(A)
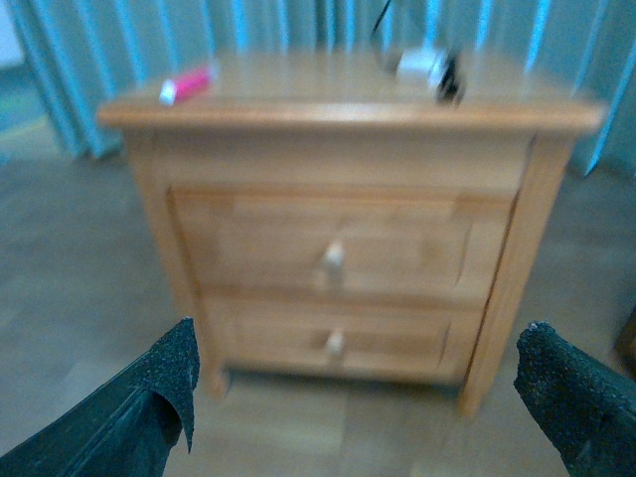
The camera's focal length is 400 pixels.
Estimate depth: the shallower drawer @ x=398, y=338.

around 533 mm

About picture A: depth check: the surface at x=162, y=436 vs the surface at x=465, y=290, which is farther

the surface at x=465, y=290

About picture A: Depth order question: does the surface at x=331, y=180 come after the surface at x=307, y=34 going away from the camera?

no

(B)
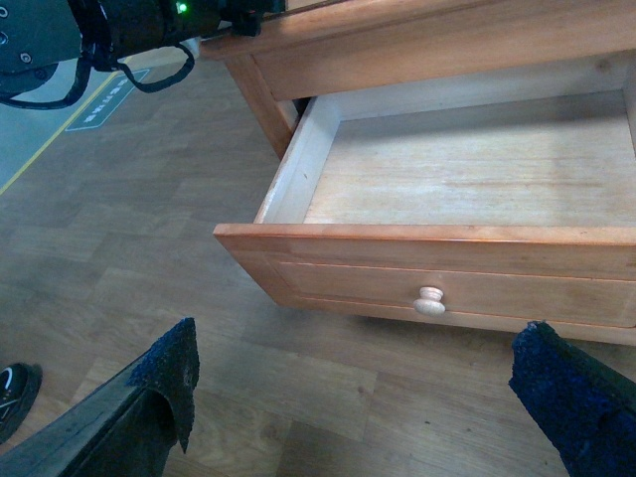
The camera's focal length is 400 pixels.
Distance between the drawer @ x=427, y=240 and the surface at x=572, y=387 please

around 195 mm

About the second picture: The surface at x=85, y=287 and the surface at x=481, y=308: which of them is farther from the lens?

the surface at x=85, y=287

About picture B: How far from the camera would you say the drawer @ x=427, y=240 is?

around 272 mm

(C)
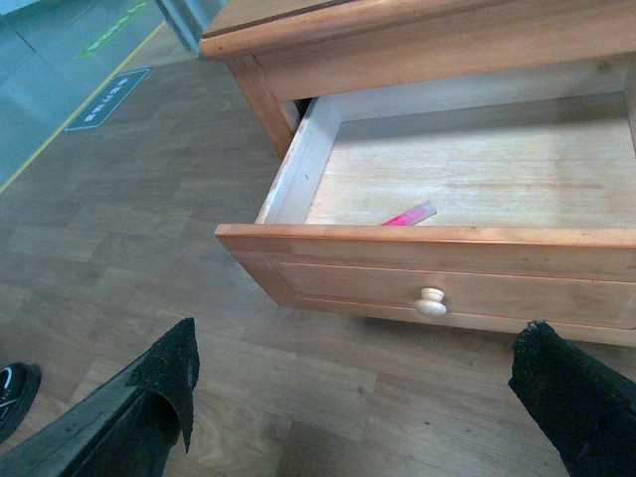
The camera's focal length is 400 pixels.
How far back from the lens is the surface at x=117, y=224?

around 1183 mm

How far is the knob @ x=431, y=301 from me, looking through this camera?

around 317 mm

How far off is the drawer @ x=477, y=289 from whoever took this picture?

around 308 mm

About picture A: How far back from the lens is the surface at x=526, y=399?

around 97 mm

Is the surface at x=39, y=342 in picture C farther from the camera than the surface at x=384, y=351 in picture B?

yes

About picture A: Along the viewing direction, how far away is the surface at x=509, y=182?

around 394 mm

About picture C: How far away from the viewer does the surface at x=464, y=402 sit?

around 575 mm

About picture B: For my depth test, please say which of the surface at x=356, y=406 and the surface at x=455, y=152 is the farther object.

the surface at x=356, y=406

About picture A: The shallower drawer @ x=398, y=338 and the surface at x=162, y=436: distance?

around 480 mm

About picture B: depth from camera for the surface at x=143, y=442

around 74 mm

